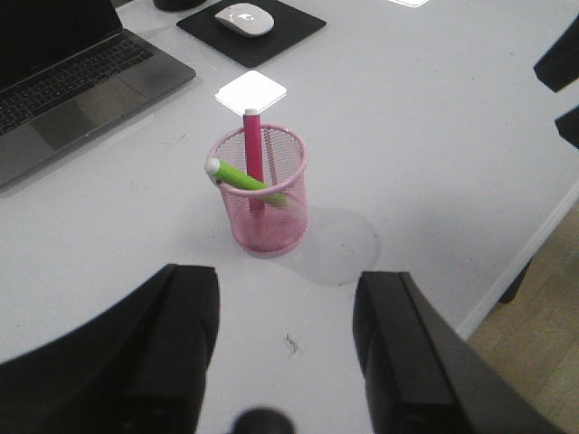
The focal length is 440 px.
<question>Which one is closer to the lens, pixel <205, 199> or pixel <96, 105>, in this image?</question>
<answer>pixel <205, 199></answer>
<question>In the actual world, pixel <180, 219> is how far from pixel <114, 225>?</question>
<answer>approximately 7 centimeters</answer>
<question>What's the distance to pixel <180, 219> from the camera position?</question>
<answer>approximately 48 centimeters</answer>
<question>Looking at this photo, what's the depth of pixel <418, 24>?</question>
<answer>approximately 68 centimeters</answer>
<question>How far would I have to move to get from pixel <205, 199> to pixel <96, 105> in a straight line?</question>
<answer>approximately 25 centimeters</answer>
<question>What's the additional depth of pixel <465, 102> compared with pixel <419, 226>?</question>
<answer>approximately 11 centimeters</answer>
